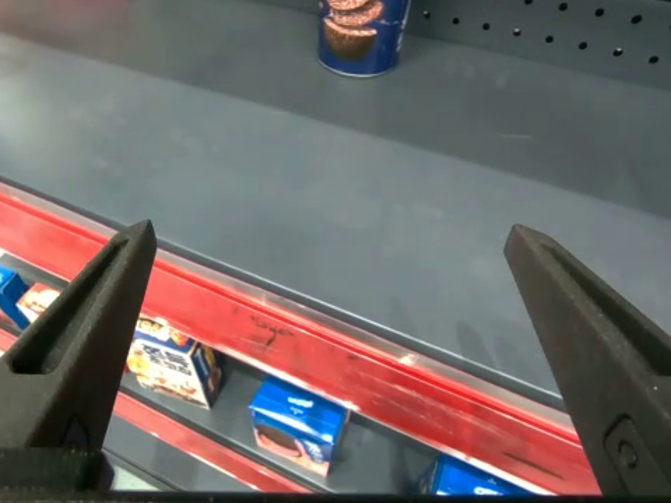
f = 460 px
[request] Which is nearer to the camera, would you say: pixel (611, 404) or the grey shelf @ (443, 210)? Don't guess: give "not visible" if it isn't shown.
[reply] pixel (611, 404)
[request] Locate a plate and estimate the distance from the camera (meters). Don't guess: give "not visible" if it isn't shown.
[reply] not visible
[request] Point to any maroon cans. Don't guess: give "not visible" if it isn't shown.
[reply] not visible
